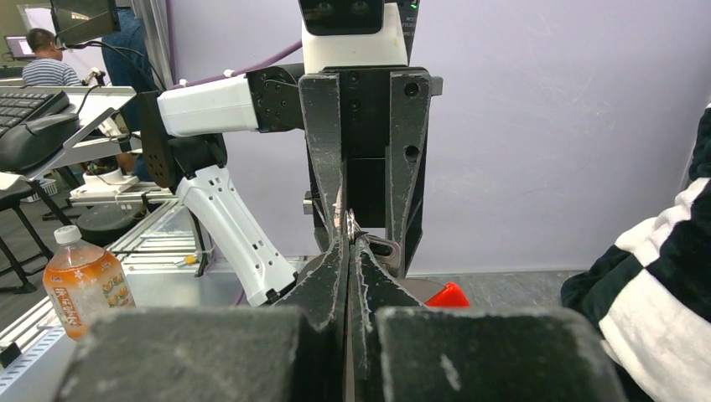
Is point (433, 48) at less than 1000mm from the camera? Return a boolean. true
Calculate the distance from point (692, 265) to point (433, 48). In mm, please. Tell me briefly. Best guess: 487mm.
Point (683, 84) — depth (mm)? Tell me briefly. About 652mm.
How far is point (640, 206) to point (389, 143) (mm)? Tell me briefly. Looks like 793mm.
